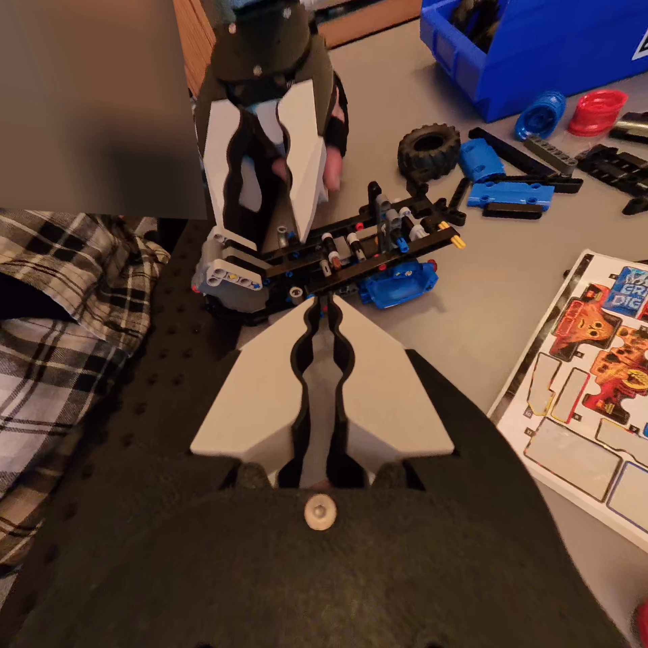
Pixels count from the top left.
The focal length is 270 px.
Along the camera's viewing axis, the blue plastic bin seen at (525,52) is 226 mm out.
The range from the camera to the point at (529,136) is 242 mm.
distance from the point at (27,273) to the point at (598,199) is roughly 371 mm
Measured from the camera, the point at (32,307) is 161 mm away.
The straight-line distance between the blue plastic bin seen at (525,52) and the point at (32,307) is 409 mm.
